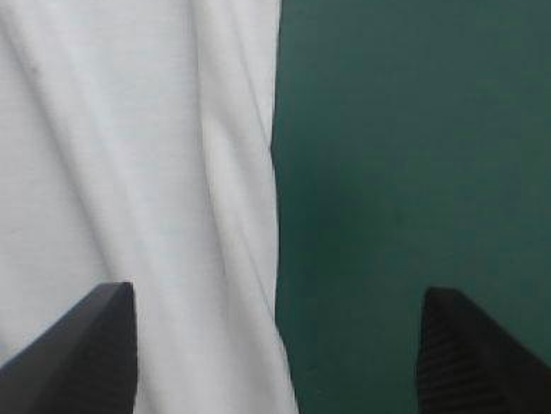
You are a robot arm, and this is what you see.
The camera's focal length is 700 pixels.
the T-shirt @ 33,99 depth estimate - 11.6 in
point 155,346 to the T-shirt @ 33,99 straight line - 4.6 in
viewer distance to point 366,75 - 11.5 in
